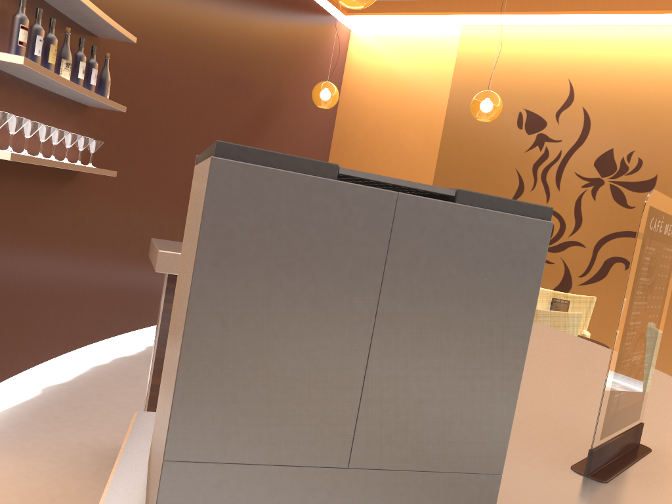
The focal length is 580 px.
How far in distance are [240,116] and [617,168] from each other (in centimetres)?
401

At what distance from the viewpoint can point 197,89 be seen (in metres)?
5.21

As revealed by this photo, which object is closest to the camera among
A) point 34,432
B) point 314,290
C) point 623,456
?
point 314,290

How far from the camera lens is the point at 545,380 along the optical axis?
136 cm

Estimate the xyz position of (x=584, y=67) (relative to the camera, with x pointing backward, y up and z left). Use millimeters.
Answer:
(-6361, 2012, -2715)

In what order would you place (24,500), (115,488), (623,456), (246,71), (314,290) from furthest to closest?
(246,71)
(24,500)
(623,456)
(115,488)
(314,290)

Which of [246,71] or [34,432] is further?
[246,71]

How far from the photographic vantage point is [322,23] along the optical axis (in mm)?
7113

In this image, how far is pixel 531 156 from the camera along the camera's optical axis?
661 cm

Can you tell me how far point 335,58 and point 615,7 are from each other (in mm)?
3284

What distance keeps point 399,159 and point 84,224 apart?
433 cm

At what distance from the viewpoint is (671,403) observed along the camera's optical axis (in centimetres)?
136

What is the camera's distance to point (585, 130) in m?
6.34

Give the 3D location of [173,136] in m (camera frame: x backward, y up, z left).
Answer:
(-4.99, 0.99, 1.39)

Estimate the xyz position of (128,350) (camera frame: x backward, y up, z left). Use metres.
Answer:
(-4.72, -0.80, 1.68)

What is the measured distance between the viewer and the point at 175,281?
2.67 m

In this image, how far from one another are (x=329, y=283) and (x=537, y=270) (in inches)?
6.8

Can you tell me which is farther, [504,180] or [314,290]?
[504,180]

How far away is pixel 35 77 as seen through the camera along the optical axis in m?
2.88

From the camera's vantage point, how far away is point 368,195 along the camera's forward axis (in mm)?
416

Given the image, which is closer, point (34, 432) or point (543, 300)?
point (34, 432)

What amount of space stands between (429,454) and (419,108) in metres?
7.14

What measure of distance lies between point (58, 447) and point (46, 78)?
71.9 inches
